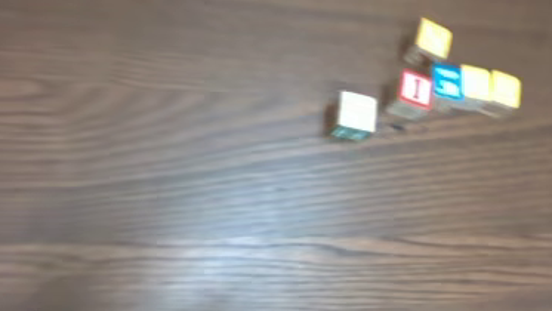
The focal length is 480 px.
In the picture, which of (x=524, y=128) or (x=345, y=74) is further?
(x=524, y=128)

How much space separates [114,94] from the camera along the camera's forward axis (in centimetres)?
38.8

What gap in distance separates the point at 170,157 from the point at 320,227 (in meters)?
0.13

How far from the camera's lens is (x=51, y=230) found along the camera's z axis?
0.35 m

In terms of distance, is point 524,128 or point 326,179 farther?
point 524,128

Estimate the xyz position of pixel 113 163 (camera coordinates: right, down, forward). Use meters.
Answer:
(-0.124, 0.006, 0.374)

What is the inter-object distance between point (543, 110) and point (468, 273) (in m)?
0.20

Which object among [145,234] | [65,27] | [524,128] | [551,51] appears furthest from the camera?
[551,51]

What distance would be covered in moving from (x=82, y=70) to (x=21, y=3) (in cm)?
7.1

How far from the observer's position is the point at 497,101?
17.15 inches

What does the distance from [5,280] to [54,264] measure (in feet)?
0.10

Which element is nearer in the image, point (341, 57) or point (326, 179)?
point (326, 179)

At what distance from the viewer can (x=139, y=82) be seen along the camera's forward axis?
395mm

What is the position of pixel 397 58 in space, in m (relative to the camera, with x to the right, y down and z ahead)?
(0.117, -0.093, 0.459)

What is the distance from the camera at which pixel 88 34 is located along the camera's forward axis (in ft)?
1.30

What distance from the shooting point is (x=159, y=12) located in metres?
0.41

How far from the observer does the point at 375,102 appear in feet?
1.45

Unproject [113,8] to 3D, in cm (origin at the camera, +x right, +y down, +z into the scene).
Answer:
(-13.3, -12.1, 40.6)

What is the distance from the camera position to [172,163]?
0.39 meters

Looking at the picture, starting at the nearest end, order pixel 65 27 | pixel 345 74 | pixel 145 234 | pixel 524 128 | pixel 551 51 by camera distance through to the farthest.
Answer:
pixel 145 234 → pixel 65 27 → pixel 345 74 → pixel 524 128 → pixel 551 51

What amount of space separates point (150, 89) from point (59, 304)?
174 mm

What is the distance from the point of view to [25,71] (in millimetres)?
377

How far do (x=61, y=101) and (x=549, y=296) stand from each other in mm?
458
